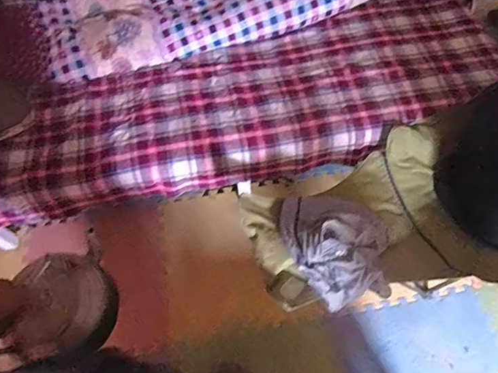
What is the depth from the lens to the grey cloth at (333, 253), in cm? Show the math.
Edges: (331, 196), (331, 312)
Real size across the line of sight ≈ 31.8 cm
Size in pixels = 312 − 196 = 116 px
Focal length ≈ 380 px
Distance = focal length × real size / size in pixels = 380 × 31.8 / 116 = 104.2 cm
